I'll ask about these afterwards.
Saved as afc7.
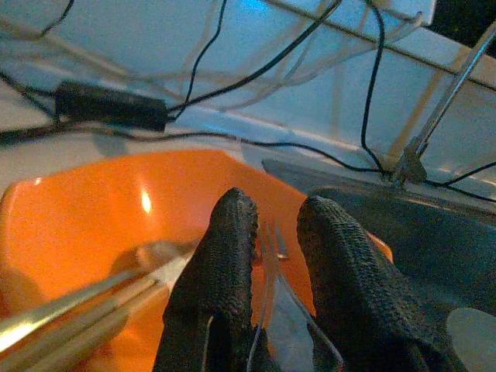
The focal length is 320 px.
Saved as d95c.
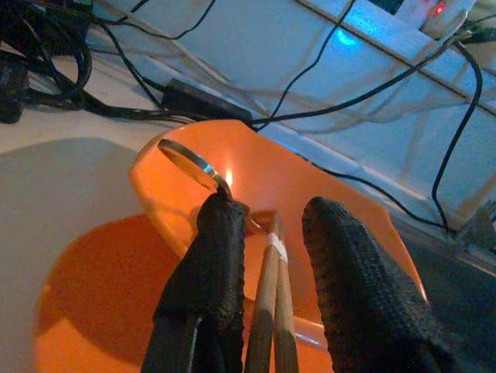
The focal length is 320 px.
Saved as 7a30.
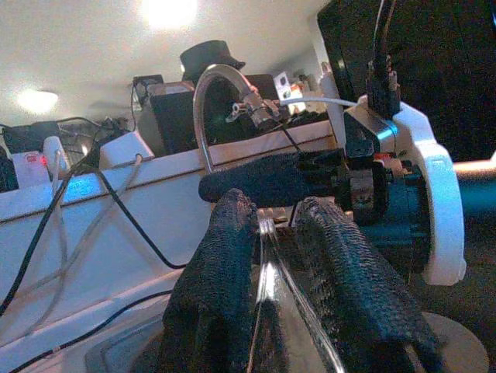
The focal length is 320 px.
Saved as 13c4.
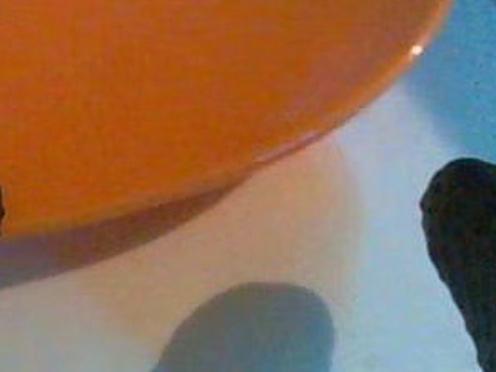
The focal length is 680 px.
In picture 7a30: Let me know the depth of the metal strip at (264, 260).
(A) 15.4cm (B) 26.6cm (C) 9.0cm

(C) 9.0cm

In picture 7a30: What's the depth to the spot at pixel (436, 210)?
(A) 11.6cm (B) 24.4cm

(A) 11.6cm

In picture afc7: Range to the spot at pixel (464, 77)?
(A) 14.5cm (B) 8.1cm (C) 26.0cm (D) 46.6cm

(D) 46.6cm

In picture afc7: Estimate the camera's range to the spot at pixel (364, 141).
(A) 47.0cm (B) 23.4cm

(A) 47.0cm

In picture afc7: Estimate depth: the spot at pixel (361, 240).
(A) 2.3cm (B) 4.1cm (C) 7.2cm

(C) 7.2cm

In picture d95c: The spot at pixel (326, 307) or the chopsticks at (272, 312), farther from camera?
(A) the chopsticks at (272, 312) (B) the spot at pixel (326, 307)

(A) the chopsticks at (272, 312)

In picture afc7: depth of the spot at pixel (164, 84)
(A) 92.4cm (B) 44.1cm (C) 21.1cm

(B) 44.1cm

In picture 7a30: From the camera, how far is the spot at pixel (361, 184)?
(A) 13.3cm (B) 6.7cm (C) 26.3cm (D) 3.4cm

(A) 13.3cm

